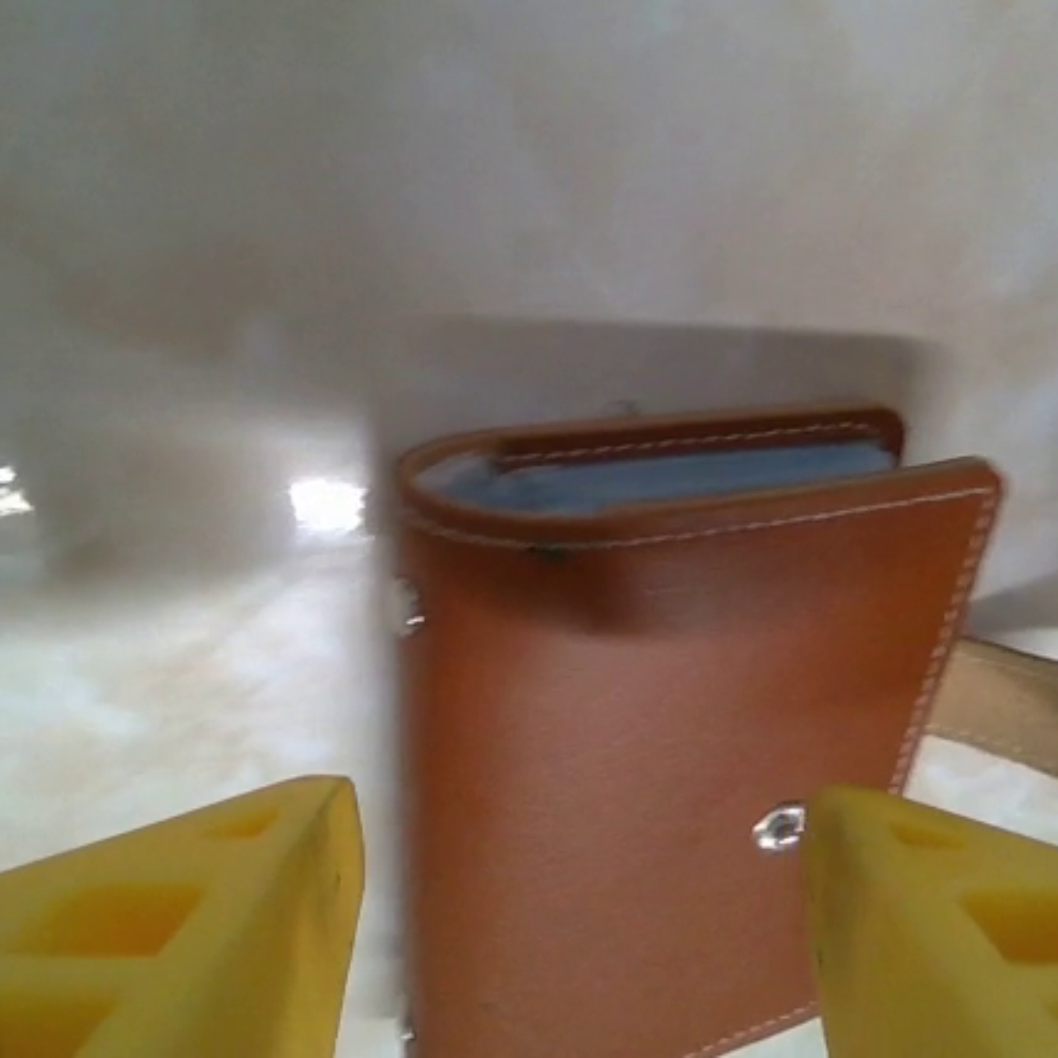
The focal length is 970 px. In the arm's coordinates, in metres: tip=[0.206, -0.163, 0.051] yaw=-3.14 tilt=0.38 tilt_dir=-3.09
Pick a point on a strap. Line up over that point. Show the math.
Strap: at (1024, 701)
Going straight down, the gripper lands at: (512, 696)
Error right in the picture ≈ 0.090 m
Error up in the picture ≈ -0.030 m
Picture right, in the arm's axes = (cos(yaw), sin(yaw)) = (cos(-3.14), sin(-3.14)) = (-1.000, -0.002)
Picture up, in the arm's axes = (-sin(yaw), cos(yaw)) = (0.002, -1.000)
Move = error right × picture right + error up × picture up = 0.090 × (-1.000, -0.002) + (-0.030) × (0.002, -1.000) = (-0.090, 0.030) m
Goal = tip + move = (0.206, -0.163) + (-0.090, 0.030) = (0.116, -0.133) m
Length of the move = √((-0.090)² + 0.030²) = 0.095 m
Lined up to begin with (within 0.02 m)? 0.095 ≥ 0.02, so no
